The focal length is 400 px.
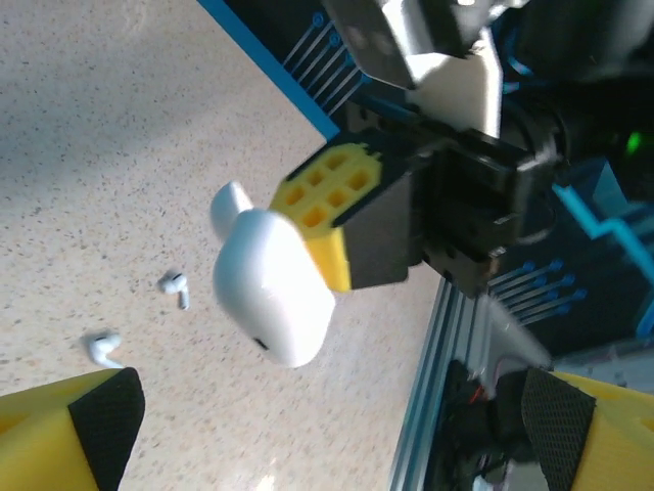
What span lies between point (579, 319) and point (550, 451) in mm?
749

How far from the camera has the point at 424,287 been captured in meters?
0.619

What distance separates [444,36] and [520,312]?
72.2 cm

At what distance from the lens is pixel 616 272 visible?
2.080ft

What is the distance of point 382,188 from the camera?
153mm

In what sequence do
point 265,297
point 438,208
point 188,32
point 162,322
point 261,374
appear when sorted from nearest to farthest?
point 265,297
point 438,208
point 162,322
point 261,374
point 188,32

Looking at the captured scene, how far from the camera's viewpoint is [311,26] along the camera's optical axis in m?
0.605

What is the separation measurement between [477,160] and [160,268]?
0.985 feet

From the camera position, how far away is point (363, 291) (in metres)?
0.525

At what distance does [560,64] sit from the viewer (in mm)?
179

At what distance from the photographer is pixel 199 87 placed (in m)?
0.500

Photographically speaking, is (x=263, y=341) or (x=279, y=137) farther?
(x=279, y=137)

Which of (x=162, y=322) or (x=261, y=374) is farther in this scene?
(x=261, y=374)

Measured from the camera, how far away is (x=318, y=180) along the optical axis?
180mm

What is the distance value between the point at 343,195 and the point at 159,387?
0.818 ft

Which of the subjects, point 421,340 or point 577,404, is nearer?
point 577,404

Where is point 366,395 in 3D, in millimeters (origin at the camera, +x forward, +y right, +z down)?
(450, 45, 170)

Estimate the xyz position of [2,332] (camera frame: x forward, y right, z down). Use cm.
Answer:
(27.1, -22.3, 6.1)

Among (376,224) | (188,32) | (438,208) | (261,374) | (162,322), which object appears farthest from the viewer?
(188,32)

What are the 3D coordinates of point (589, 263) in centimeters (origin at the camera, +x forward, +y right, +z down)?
(64.3, 42.8, 3.0)

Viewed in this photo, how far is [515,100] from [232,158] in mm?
350

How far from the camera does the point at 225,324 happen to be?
14.93 inches

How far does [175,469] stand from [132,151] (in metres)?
0.293
